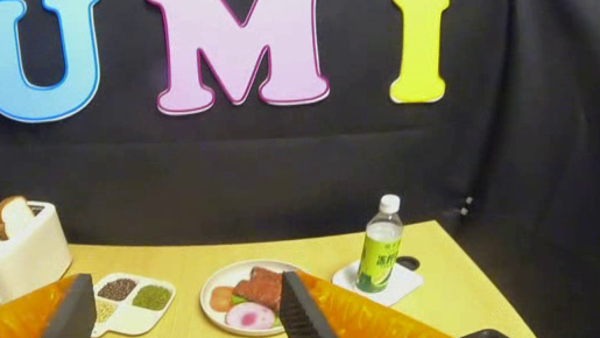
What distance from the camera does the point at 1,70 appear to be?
0.61 metres

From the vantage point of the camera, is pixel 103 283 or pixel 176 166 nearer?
pixel 103 283

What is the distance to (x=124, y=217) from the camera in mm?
811

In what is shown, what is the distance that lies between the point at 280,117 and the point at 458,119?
18.15 inches

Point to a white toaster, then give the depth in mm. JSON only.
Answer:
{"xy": [14, 253], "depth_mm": 491}

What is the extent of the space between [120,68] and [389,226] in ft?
1.99

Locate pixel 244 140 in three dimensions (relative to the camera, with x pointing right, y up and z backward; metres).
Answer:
(-0.117, 0.069, -0.797)

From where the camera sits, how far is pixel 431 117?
881 mm

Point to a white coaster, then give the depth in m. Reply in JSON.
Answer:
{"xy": [407, 282], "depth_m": 0.636}

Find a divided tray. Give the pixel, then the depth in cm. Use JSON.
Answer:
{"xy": [132, 303], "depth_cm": 59.0}

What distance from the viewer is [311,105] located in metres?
0.80

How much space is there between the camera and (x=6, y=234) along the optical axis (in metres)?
0.52

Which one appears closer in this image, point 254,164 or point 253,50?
point 253,50

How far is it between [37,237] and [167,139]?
353 millimetres

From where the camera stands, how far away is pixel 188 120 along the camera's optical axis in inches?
29.71

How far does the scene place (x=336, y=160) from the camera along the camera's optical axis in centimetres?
86.1

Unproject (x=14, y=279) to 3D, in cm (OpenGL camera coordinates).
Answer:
(-45.9, -23.5, -49.0)

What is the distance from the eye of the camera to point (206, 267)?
0.75 metres

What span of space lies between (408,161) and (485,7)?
490mm

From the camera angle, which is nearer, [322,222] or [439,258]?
[439,258]
